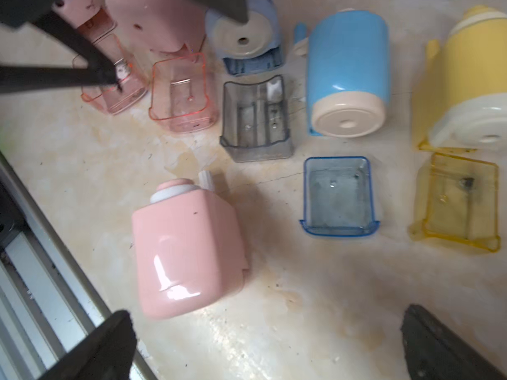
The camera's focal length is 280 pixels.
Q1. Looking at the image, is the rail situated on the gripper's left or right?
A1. left

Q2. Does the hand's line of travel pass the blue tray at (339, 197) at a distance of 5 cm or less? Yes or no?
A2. no

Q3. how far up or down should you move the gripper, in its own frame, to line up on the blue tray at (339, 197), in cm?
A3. down: 3.7

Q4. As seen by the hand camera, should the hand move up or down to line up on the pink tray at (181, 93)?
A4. up

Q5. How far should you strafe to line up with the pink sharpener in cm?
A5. left: 4.8

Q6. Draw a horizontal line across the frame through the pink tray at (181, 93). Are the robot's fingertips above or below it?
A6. below

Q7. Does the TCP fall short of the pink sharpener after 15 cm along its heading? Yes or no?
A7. no

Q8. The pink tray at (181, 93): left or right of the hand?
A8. left

